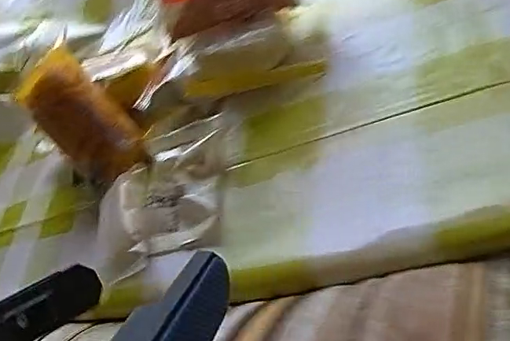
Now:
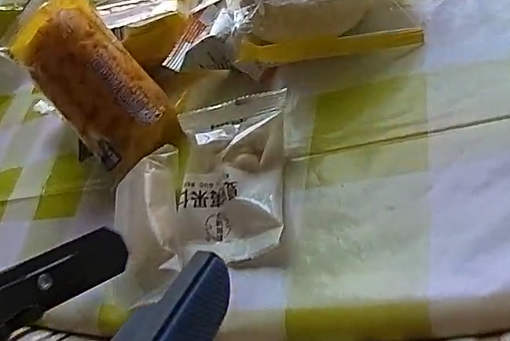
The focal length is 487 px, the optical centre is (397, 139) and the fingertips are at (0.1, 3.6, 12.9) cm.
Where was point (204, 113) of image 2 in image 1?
[164, 138]
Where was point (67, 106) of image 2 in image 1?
[61, 140]
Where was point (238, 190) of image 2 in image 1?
[187, 191]
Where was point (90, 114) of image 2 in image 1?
[80, 144]
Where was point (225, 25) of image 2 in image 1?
[178, 70]
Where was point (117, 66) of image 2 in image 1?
[98, 108]
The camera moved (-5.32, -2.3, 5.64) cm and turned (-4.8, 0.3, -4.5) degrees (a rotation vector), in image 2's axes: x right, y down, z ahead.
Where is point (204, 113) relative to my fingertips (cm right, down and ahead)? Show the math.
Match in image 1: (164, 138)
Lens distortion: too large to triangulate
Estimated depth ≈ 22.8 cm
Right of the camera ≈ -9.5 cm
Down from the camera ≈ -1.3 cm
Offset = (right, down, depth) - fingertips = (-9.5, -1.3, 22.8) - (0.1, 3.6, 12.9) = (-9.6, -4.9, 9.9) cm
Would closing now pinch that exact spot? no
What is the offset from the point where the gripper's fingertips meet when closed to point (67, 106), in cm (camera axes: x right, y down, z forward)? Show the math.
Match in image 1: (61, 140)
Lens distortion: large, but it mostly cancels out here
Corrected for the turn = (61, 140) rotated by (4.8, -0.3, 4.5) degrees = (58, 72)
Parallax in y = 72 - 106 = -34 px
Pixels from centre = 72 - 139 = -67 px
Depth = (focal length * move down - pixels from centre * move ahead) / parallax = (487 * (-2.3) - (-67) * 5.64) / (-34) = (-1120.1 - (-377.88)) / (-34) = -742.22 / (-34) = 21.8 cm
Right of the camera ≈ -17.8 cm
Down from the camera ≈ -1.8 cm
Offset = (right, down, depth) - fingertips = (-17.8, -1.8, 21.8) - (0.1, 3.6, 12.9) = (-17.9, -5.4, 8.9) cm
Would closing now pinch that exact spot? no
